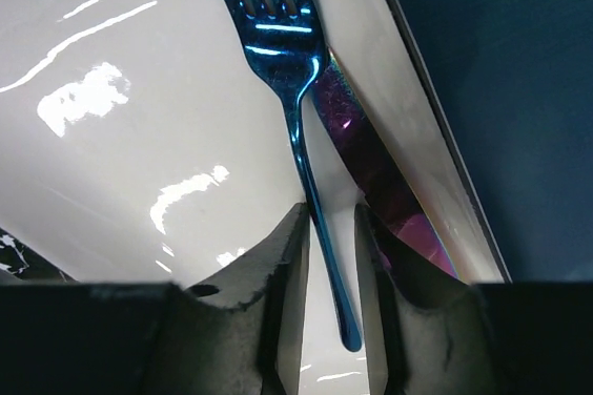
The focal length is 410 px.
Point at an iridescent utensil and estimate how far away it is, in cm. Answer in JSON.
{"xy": [368, 160], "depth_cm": 13.3}
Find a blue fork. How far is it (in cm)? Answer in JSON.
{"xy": [282, 38], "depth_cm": 10.8}
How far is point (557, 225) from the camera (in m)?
0.158
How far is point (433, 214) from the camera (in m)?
0.147
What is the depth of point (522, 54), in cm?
11.5
